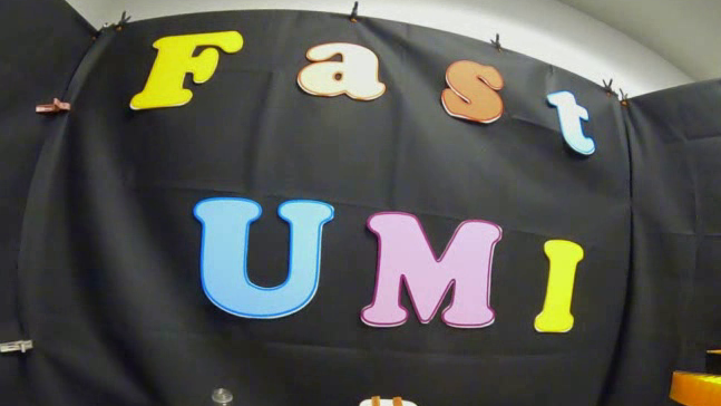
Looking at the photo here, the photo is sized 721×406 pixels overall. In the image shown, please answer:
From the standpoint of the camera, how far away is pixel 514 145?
97.6cm

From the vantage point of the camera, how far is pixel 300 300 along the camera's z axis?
30.36 inches

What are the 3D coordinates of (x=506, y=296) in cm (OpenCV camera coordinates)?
(38.8, 25.9, 85.3)

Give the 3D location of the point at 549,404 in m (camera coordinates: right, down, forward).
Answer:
(0.586, 0.630, 0.789)

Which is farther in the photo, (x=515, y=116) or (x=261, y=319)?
(x=515, y=116)

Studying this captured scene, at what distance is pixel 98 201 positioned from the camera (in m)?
0.737

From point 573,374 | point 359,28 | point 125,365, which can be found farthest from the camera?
point 359,28

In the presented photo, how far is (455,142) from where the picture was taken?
94.8cm

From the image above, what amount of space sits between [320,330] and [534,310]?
0.584 metres

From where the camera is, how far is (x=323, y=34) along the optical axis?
0.983 meters

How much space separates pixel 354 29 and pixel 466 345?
1084 millimetres

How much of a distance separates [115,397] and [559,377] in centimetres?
125.6

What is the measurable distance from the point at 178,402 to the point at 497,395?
83.8 centimetres

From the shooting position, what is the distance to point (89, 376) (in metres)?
0.610

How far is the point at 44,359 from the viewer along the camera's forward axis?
0.564 meters

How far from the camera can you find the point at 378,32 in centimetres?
102.9

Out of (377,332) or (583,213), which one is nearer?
(377,332)

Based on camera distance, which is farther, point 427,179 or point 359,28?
point 359,28

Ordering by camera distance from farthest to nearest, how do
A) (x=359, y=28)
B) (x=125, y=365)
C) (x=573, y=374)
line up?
(x=359, y=28) → (x=573, y=374) → (x=125, y=365)

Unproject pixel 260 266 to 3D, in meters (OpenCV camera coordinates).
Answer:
(-0.229, 0.157, 0.777)

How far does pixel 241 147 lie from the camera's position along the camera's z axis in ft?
2.761

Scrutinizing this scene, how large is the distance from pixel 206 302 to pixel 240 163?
0.384 m

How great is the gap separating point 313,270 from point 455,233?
0.367 meters
